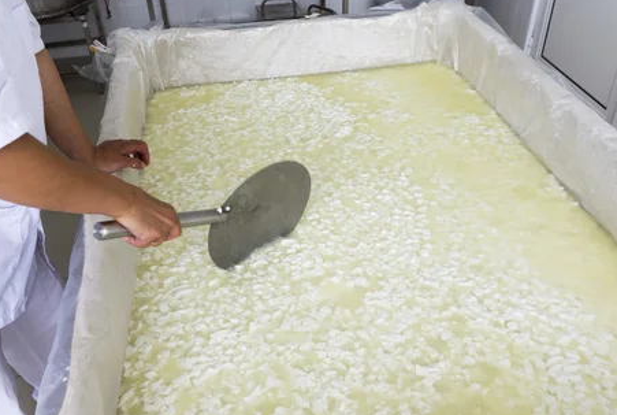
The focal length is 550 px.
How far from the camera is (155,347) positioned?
3.38 ft

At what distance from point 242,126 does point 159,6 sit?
7.55 feet

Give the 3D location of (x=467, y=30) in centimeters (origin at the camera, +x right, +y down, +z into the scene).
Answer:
(56, -62, 194)

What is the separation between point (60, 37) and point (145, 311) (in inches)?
124

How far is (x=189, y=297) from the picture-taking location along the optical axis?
1.14 meters

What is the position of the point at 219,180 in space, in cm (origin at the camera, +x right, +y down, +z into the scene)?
(-25, -8, 151)

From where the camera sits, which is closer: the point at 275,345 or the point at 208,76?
the point at 275,345

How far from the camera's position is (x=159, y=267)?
1.22 m

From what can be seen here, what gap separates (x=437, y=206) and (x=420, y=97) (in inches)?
24.4

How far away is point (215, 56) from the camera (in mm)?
1979

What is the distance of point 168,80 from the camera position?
1981mm

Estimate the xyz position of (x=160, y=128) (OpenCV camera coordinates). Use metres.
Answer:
(-0.47, -0.25, 1.75)

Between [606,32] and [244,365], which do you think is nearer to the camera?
[244,365]

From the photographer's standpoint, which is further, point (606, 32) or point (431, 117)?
point (606, 32)

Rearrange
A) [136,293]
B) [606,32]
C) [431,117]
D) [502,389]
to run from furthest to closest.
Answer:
[606,32] → [431,117] → [136,293] → [502,389]

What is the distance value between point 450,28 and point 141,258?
1418mm

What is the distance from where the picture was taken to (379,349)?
3.31 feet

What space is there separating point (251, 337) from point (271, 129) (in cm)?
85

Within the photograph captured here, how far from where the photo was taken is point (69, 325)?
90 cm

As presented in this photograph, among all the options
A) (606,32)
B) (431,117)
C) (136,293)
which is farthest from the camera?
(606,32)

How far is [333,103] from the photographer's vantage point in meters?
1.86

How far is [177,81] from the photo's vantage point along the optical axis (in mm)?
1990

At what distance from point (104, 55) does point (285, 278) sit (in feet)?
3.87
